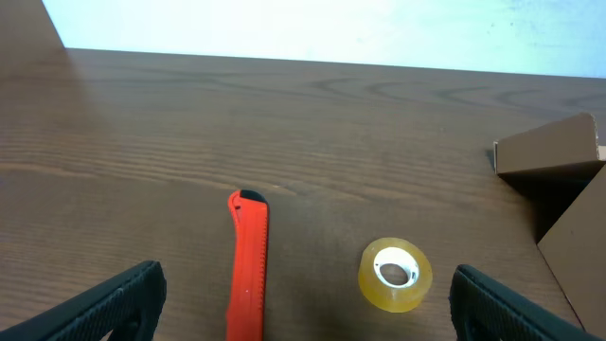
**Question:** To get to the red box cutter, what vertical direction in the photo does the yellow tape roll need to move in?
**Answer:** up

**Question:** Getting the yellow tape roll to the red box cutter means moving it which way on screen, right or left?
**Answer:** left

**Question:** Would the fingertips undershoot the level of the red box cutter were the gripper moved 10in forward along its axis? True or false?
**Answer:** false

